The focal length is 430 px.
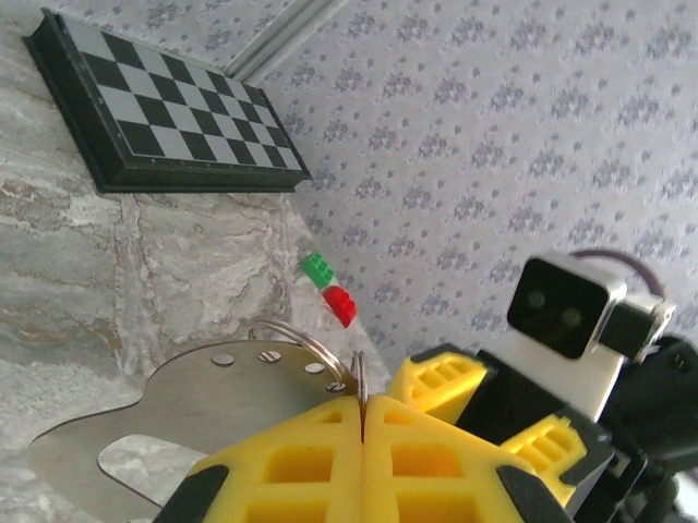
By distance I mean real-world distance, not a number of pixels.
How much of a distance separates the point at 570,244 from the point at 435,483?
66.0cm

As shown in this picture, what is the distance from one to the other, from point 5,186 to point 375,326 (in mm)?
569

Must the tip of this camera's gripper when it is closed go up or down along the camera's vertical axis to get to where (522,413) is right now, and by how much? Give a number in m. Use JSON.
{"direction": "down", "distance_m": 0.039}

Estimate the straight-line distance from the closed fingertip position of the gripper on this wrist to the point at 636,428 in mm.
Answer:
224

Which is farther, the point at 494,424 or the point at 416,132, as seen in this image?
the point at 416,132

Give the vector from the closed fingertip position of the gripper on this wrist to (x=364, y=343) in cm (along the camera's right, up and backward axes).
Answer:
(1.5, -9.4, -58.7)

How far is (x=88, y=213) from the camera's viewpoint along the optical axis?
38.6 centimetres

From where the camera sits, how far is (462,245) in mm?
698

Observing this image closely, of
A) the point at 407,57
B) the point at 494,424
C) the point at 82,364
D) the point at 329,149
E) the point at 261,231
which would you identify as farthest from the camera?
the point at 329,149

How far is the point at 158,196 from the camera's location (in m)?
0.47

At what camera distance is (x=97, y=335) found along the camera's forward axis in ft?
1.12

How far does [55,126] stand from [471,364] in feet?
1.41

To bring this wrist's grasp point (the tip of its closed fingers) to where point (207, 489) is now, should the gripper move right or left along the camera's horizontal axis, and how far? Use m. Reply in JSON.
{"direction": "left", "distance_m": 0.022}

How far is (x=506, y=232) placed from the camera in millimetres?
669

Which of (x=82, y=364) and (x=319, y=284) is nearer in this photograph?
(x=82, y=364)

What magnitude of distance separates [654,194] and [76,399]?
0.70 meters

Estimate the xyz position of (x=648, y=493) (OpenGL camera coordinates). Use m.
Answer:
(0.189, -0.148, -0.272)

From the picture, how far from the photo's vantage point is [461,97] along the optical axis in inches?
26.01

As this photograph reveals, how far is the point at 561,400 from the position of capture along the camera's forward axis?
0.20 metres

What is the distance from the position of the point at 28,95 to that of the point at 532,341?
0.47 metres

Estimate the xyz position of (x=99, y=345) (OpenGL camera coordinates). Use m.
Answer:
(-0.203, -0.067, -0.338)

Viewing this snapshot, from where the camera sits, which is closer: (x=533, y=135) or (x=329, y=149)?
(x=533, y=135)

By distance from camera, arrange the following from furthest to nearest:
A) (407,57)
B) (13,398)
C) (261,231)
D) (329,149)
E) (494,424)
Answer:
(329,149) > (407,57) > (261,231) > (13,398) > (494,424)

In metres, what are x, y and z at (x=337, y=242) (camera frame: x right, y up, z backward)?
(-0.031, 0.036, -0.781)

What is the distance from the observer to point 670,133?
1.866 feet

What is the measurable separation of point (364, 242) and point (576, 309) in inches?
22.51

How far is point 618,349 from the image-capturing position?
195 millimetres
